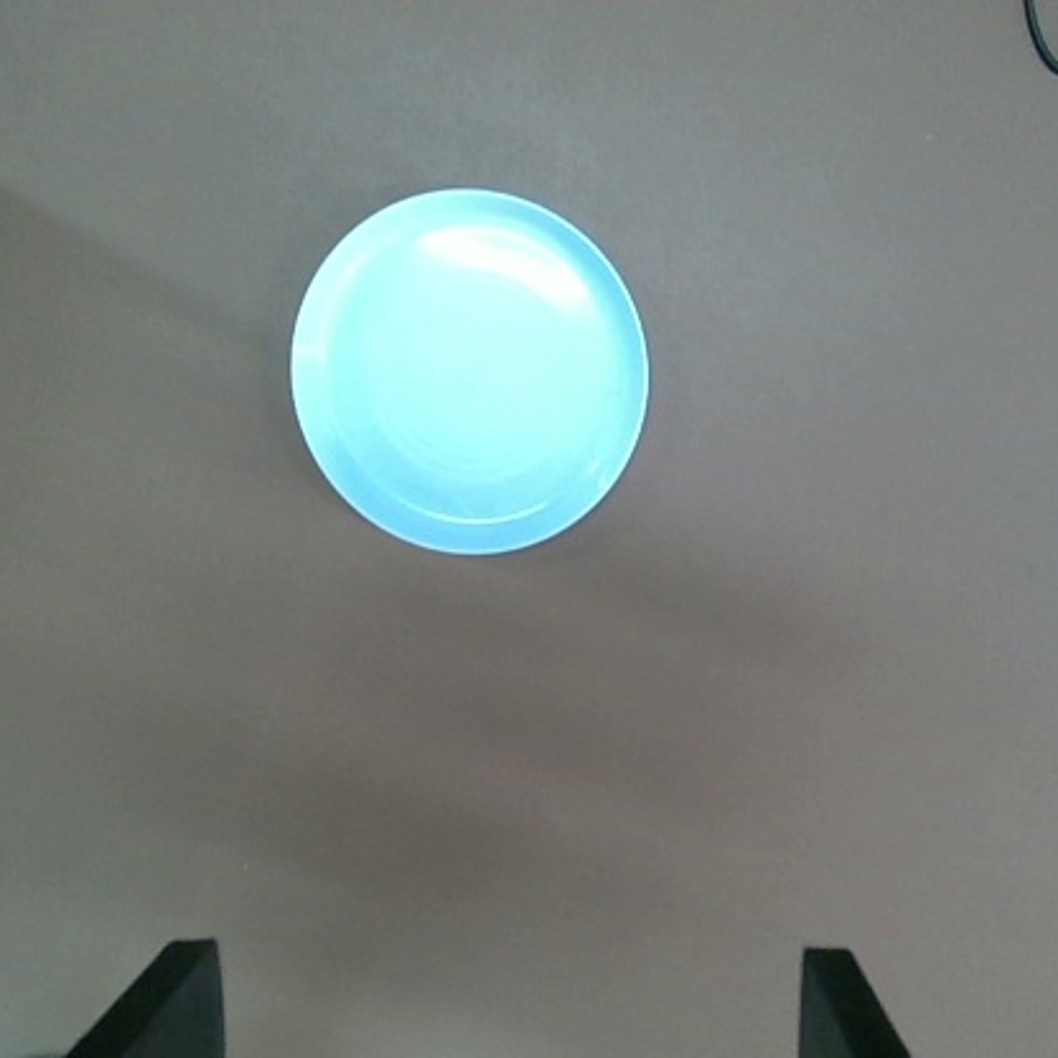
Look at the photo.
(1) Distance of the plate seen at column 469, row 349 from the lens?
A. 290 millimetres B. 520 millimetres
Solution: B.
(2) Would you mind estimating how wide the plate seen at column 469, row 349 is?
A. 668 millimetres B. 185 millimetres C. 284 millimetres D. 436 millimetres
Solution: B.
